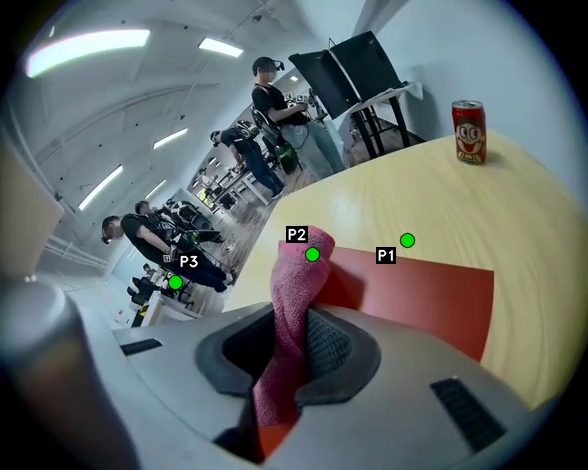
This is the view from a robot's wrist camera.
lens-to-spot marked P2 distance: 0.10 meters.
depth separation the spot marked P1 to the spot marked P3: 2.08 meters.
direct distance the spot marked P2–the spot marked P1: 0.12 meters.
